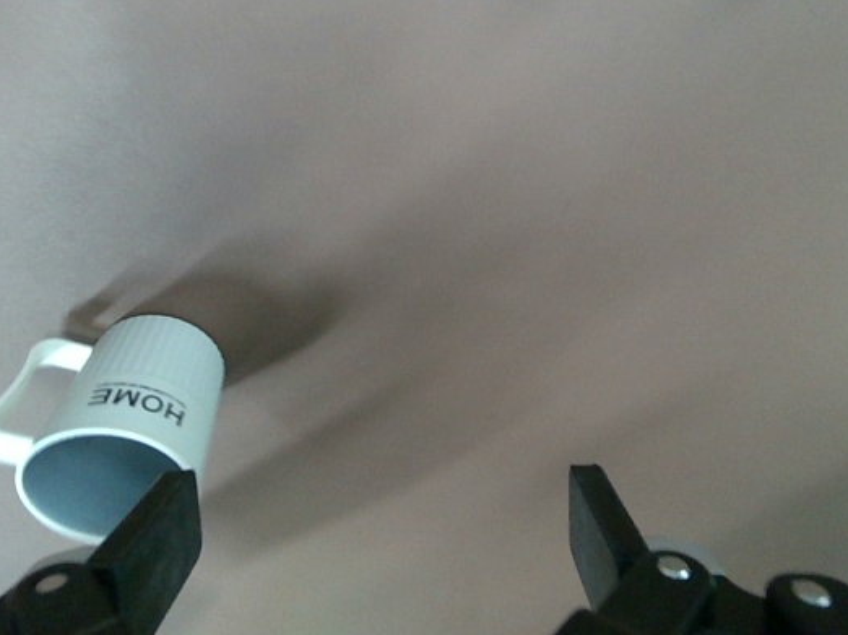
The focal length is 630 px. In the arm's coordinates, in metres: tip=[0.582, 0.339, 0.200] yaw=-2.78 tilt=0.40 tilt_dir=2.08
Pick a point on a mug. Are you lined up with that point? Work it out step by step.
Mug: at (135, 416)
Going straight down, the gripper lands at: (381, 176)
Gap right in the image ≈ -0.107 m
Gap up in the image ≈ -0.056 m
Image right, in the arm's axes = (cos(yaw), sin(yaw)) = (cos(-2.78), sin(-2.78)) = (-0.935, -0.354)
Image up, in the arm's axes = (-sin(yaw), cos(yaw)) = (0.354, -0.935)
Move = gap right · image right + gap up · image up = -0.107 · (-0.935, -0.354) + (-0.056) · (0.354, -0.935) = (0.080, 0.090) m
New position = tip + move = (0.582, 0.339) + (0.080, 0.090) = (0.662, 0.429) m
Length of the move = √(0.080² + 0.090²) = 0.120 m
Lined up (within 0.02 m)? 0.120 ≥ 0.02, so no
